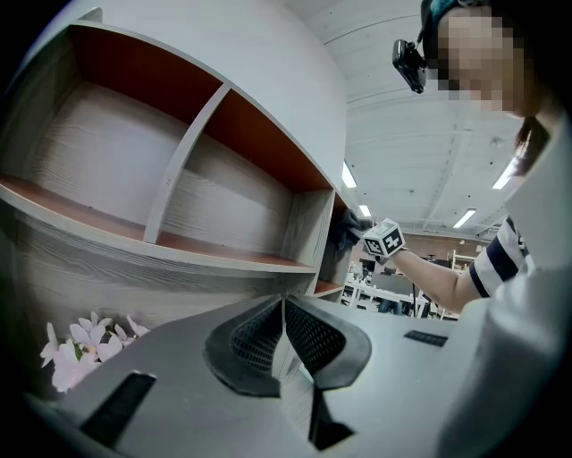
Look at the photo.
- Compute the depth of the spot at (298, 120) in camera coordinates.
A. 39.4 cm B. 20.7 cm
- A
- Depth reading at the spot at (408, 258)?
A. 14.7 cm B. 28.9 cm
- B
- Camera-to-spot at (180, 292) range?
A. 6.0 cm B. 20.8 cm C. 11.1 cm
- B
- What's the z-distance of the spot at (213, 166) from the camera?
A. 5.1 cm B. 24.2 cm C. 8.5 cm D. 14.3 cm
- B
- Identify whichever of the spot at (227, 141) and the spot at (197, 256) lies farther from the camera.
A. the spot at (227, 141) B. the spot at (197, 256)
- A
- i need the depth for the spot at (386, 184)
A. 52.2 cm B. 23.8 cm C. 251.6 cm D. 114.6 cm
- C
- Find the real distance, not the image one, between the spot at (386, 184) and the spot at (408, 258).
A. 986.2 cm B. 314.2 cm C. 556.6 cm D. 177.3 cm
- B
